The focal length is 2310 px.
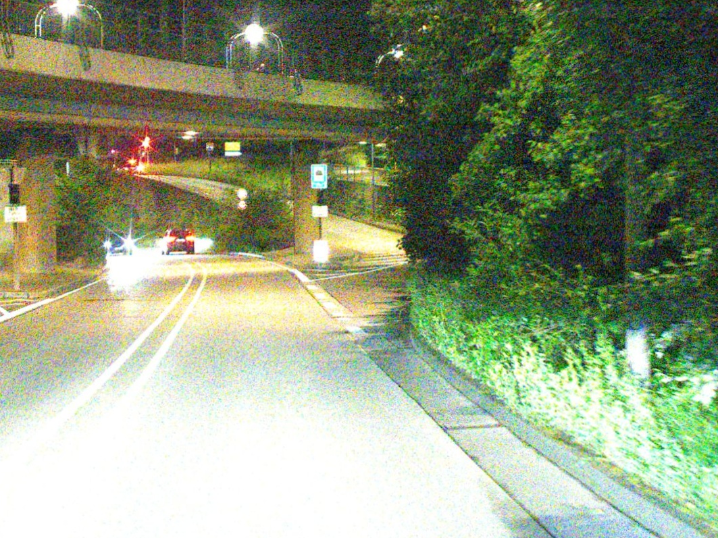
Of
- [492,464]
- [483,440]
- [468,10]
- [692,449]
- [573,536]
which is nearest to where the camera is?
[573,536]

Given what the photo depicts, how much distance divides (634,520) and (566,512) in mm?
612

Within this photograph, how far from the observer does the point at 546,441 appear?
1875cm

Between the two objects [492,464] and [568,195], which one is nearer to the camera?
[492,464]

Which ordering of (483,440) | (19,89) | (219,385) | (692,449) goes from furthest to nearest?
(19,89) → (219,385) → (483,440) → (692,449)

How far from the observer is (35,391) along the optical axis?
81.5ft

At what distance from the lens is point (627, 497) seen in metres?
14.4

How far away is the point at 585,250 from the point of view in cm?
2235

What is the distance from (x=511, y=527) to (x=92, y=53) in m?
54.3

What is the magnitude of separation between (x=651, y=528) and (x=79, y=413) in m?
9.66

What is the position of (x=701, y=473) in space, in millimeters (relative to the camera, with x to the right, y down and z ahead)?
(1914, 1139, 13007)

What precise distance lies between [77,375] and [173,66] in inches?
1854

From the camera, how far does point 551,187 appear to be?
72.1 ft

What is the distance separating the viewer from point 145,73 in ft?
232

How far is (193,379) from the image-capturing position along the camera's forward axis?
2722 cm

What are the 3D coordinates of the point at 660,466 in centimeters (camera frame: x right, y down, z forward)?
(179, 116, 1379)

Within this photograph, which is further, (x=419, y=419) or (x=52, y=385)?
(x=52, y=385)

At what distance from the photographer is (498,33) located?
1101 inches

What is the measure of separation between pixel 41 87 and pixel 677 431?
54.7 metres

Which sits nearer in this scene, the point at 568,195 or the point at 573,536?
the point at 573,536

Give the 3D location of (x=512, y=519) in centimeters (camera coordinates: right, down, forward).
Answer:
(90, 147, 1366)

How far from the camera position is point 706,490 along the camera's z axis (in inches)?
503

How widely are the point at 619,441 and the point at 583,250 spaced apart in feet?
21.3
